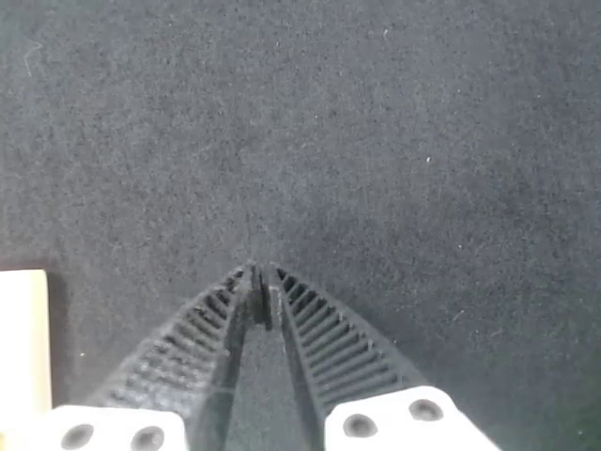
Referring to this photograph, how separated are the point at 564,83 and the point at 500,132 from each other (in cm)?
2.8

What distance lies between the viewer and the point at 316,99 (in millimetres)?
148

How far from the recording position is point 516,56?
0.147 m

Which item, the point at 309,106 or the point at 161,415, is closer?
the point at 161,415

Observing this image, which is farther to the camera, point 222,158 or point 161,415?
point 222,158

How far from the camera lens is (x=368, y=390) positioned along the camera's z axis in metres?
0.082

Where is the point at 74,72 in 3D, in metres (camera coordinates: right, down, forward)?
(-0.078, -0.052, 0.152)

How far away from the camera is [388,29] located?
0.492 ft

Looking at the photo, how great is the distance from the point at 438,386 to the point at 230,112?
114mm

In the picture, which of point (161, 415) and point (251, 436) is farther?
point (251, 436)

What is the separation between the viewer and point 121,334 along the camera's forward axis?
0.469ft

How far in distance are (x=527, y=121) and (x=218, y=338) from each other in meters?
0.123

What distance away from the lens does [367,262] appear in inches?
5.60

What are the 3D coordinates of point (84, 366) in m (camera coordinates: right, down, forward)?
(-0.070, 0.049, 0.142)

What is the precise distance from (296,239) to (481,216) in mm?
62

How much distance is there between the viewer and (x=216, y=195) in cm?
14.6

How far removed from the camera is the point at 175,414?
0.074m

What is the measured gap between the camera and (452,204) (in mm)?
143

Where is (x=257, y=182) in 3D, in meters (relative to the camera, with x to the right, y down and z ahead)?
(-0.013, -0.013, 0.146)

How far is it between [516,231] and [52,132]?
0.532 ft

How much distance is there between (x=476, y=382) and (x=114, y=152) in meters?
0.143
